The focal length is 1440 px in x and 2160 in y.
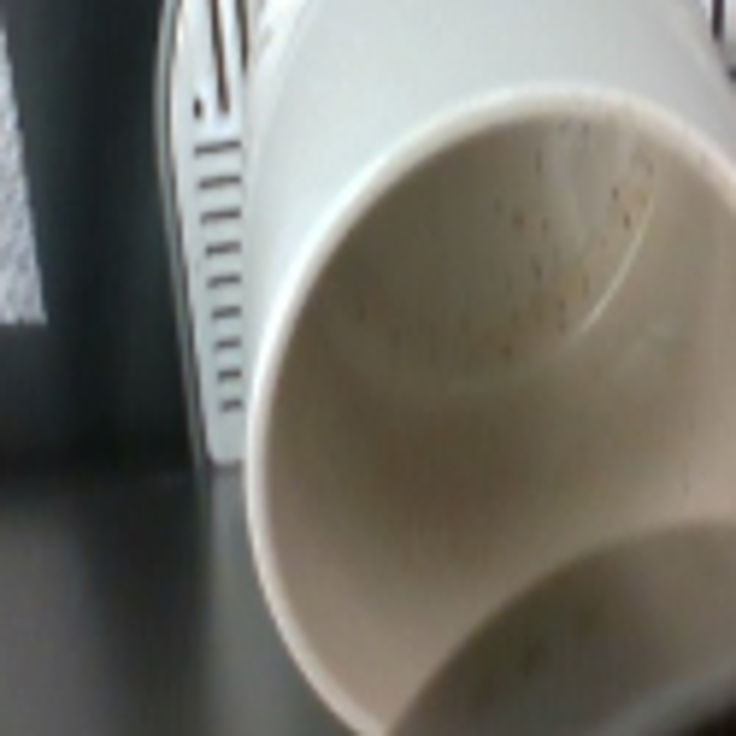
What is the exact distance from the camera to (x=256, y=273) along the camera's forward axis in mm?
252

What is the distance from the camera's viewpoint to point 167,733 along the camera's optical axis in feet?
0.978

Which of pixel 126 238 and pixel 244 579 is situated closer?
pixel 244 579

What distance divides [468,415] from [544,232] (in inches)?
1.27

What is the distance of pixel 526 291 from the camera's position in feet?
1.064

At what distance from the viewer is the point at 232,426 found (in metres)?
0.344

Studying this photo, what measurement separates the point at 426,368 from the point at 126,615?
0.248 ft

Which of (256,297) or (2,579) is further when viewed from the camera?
(2,579)

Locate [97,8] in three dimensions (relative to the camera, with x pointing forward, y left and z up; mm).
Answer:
(327, 61, 54)

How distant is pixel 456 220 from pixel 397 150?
0.331 feet

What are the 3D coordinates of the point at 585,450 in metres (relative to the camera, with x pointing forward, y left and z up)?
(0.310, -0.047, -0.012)

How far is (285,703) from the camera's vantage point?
29.9 centimetres

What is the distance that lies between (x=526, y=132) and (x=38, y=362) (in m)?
0.129

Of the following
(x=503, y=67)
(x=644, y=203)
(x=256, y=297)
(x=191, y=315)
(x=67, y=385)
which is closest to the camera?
(x=503, y=67)

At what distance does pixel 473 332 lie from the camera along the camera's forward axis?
1.072 feet

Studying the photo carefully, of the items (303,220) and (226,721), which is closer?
(303,220)

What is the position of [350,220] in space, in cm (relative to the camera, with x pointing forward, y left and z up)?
(22.4, 0.3, 1.5)

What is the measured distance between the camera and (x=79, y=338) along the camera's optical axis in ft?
1.170

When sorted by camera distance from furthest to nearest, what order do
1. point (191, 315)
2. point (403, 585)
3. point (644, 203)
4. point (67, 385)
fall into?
point (67, 385) > point (191, 315) > point (644, 203) > point (403, 585)

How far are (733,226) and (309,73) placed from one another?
7.8cm

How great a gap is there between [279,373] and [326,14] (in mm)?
56

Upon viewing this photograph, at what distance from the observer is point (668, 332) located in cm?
30.0

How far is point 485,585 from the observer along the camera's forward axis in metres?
0.296
